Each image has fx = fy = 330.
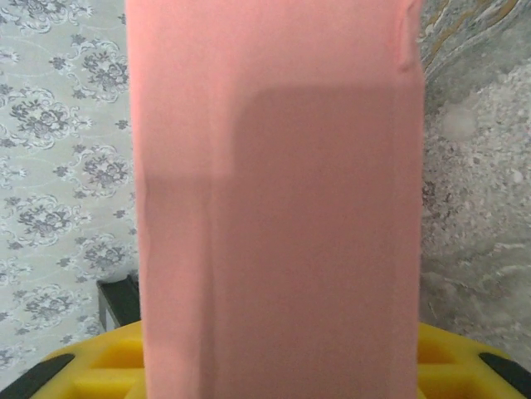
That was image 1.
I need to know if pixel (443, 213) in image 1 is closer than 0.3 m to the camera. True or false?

True

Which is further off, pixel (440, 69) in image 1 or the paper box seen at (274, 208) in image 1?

My answer is pixel (440, 69) in image 1.

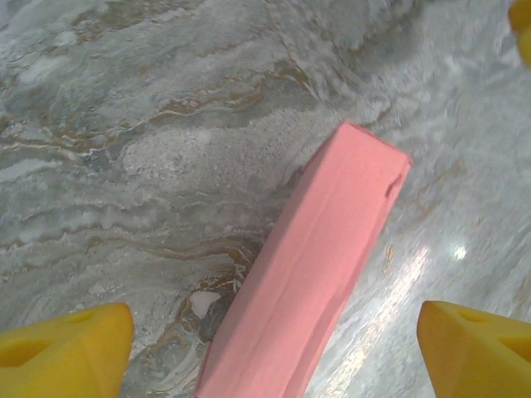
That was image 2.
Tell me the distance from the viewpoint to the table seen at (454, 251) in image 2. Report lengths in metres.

0.270 m, roughly.

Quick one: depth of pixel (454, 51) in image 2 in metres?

Approximately 0.302 m.

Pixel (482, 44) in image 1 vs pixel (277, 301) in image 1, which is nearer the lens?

Pixel (277, 301) in image 1 is nearer the lens.

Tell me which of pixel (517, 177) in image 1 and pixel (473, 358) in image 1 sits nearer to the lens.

Looks like pixel (473, 358) in image 1.

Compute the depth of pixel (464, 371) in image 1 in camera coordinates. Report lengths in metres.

I'd estimate 0.057 m.

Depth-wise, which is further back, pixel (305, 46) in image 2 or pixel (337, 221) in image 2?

The more distant is pixel (305, 46) in image 2.

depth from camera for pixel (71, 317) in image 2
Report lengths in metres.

Roughly 0.081 m from the viewpoint.

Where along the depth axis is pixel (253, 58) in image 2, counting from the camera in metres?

I'd estimate 0.276 m.

